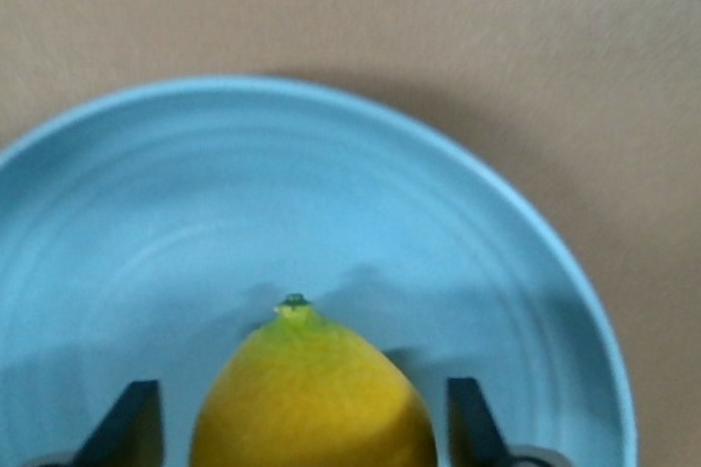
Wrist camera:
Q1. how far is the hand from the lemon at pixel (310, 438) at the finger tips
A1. 33 millimeters

